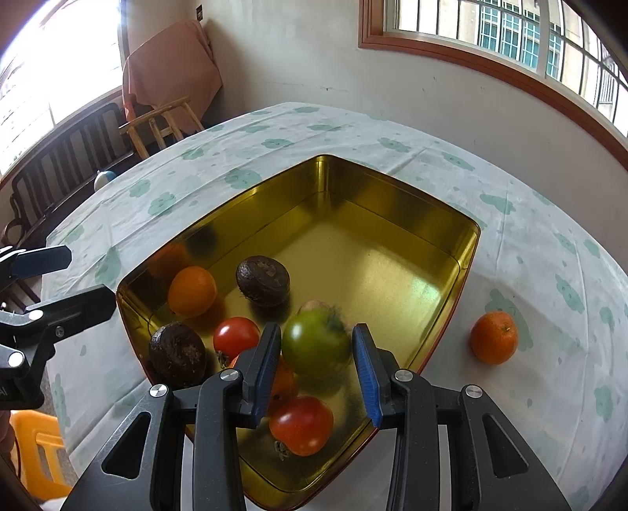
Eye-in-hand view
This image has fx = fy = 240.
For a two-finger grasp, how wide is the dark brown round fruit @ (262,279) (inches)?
~1.4 inches
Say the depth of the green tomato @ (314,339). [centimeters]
~9.6 centimeters
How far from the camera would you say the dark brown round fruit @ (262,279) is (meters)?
~0.160 meters
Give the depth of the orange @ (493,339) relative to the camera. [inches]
~4.9 inches
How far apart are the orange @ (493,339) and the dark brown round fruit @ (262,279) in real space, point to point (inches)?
~6.5 inches
